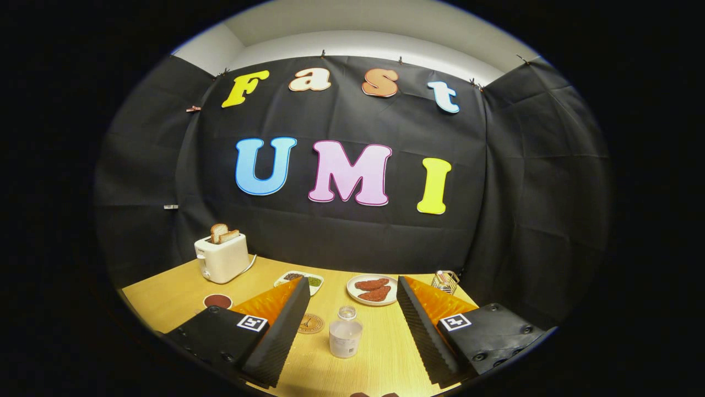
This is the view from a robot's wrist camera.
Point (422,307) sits 8.8 cm from the camera.
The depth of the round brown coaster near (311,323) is 35.1 cm.
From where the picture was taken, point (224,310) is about 6.3 cm away.
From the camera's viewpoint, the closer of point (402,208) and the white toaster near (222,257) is the white toaster near (222,257).
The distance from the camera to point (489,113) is 70.7 cm.
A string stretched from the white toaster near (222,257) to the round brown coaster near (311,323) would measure 38.9 cm.
